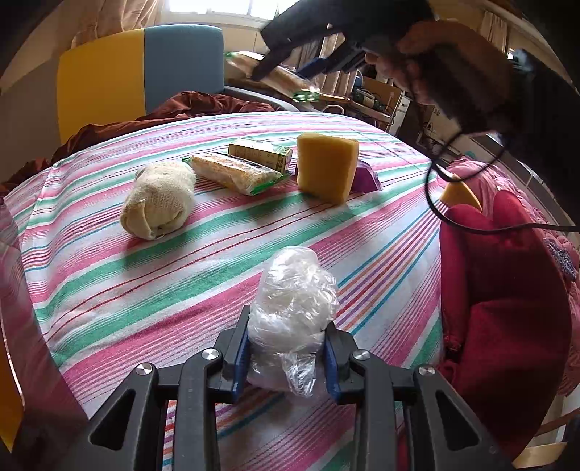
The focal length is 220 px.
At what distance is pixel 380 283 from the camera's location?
0.530 feet

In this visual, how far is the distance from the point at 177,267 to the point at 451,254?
0.236 m

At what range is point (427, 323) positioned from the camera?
5.63 inches

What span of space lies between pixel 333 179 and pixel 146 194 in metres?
0.167

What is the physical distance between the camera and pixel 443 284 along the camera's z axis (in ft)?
0.546

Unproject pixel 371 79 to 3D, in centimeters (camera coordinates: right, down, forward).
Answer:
(84.0, -167.7, 154.9)

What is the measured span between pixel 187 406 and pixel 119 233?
157 mm

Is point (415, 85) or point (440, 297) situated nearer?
point (415, 85)

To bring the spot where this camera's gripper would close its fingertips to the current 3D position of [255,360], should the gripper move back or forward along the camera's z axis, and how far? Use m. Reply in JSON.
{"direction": "back", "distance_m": 0.040}

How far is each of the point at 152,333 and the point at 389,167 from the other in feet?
1.417

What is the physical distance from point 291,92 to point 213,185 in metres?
0.131

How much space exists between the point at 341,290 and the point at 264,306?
0.070m

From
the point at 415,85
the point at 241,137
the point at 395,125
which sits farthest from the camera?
the point at 395,125

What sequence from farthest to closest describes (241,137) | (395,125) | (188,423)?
(395,125), (241,137), (188,423)

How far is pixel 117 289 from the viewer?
0.376 feet

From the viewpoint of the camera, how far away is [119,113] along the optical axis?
54.1cm

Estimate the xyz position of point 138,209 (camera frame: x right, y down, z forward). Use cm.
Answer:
(-9.8, -2.9, 12.4)

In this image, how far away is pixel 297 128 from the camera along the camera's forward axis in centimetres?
41.2

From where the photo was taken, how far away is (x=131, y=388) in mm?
51

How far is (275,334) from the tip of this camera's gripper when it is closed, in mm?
40

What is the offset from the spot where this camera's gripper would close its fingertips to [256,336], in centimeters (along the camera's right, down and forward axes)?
(-1.2, 0.1, -3.9)

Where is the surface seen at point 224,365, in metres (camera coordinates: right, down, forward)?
(-0.021, 0.040, 0.070)

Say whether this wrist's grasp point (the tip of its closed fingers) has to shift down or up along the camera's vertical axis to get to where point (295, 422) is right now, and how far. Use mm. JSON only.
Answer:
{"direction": "down", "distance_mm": 50}

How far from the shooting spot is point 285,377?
0.088 metres

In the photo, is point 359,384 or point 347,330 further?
point 347,330

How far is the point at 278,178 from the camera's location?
218 millimetres
